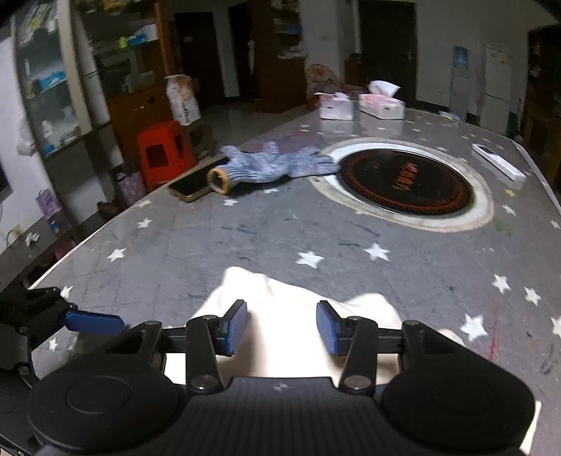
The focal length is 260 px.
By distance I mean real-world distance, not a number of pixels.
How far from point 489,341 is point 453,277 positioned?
0.07 metres

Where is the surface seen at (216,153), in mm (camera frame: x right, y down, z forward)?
(-623, -878, 2415)

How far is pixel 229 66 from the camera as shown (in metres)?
3.80

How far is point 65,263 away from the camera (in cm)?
27.9

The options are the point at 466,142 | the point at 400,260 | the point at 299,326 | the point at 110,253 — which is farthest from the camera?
the point at 466,142

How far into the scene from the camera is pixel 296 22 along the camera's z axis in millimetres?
2916

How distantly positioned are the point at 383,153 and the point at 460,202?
7.46 inches

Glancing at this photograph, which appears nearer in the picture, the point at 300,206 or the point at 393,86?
the point at 300,206

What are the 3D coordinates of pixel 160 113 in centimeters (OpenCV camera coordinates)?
(-101.0, -108.9, 183.3)

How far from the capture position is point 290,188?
355mm

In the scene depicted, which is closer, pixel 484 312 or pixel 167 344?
pixel 167 344

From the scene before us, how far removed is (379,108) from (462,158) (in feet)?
0.93

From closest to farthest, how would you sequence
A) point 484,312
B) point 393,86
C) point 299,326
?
point 299,326
point 484,312
point 393,86

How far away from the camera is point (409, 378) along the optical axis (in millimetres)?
51

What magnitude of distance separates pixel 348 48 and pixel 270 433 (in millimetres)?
4709

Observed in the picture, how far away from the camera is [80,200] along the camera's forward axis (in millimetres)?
1453

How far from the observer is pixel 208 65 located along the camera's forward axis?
374.7cm

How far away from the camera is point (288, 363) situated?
13.7 cm

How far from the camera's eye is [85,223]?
1.47 metres

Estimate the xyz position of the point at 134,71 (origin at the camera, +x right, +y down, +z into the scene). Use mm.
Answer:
(-1247, -1462, 1607)

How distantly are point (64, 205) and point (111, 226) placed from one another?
138.3 cm

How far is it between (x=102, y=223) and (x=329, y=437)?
1.89 meters
